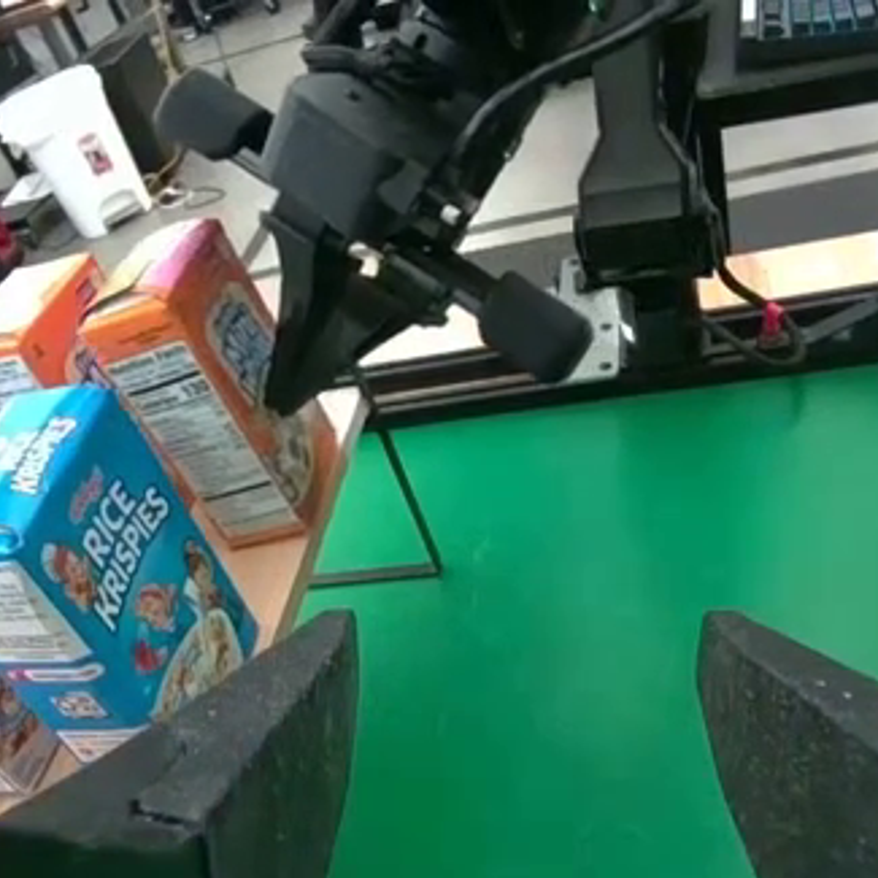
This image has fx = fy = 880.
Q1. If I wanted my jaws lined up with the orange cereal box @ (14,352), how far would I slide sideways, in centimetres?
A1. 17.8 left

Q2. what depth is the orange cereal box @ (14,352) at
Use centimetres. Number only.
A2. 33.4

